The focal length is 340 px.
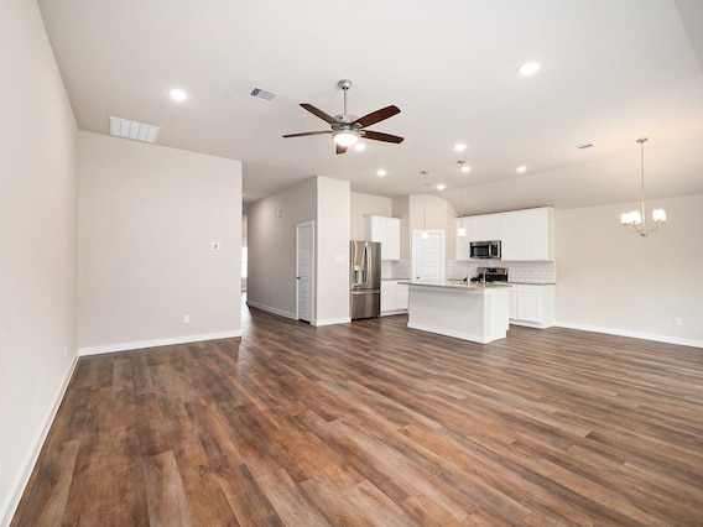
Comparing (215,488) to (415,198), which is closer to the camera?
(215,488)

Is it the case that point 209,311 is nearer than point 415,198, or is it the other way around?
point 209,311

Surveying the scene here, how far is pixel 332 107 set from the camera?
3796 mm

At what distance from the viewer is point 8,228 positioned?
69.8 inches

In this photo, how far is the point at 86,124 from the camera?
4.31 m

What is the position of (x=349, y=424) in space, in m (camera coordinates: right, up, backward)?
(-0.02, -1.32, -2.75)

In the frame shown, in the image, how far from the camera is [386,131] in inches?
178

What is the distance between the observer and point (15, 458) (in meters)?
1.85

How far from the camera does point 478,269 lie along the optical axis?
333 inches

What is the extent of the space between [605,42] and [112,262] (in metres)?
6.04

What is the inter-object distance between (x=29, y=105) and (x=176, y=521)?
2.71 m

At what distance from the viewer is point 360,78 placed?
319 cm

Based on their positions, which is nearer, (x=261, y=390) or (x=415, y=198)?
(x=261, y=390)

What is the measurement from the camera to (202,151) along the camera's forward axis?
5.33 m

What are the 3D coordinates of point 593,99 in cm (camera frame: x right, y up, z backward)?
(256, 173, -357)

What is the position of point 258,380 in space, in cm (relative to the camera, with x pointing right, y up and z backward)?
(-104, -130, -371)

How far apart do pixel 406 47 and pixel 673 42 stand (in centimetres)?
206

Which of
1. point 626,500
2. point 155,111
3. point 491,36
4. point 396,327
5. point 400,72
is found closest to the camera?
point 626,500

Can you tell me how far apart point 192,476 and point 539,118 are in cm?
487

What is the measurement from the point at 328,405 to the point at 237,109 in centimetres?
337

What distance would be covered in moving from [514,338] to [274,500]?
17.3 ft

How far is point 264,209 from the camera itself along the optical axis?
9.07 meters

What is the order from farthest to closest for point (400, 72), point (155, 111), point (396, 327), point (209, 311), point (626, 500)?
point (396, 327)
point (209, 311)
point (155, 111)
point (400, 72)
point (626, 500)
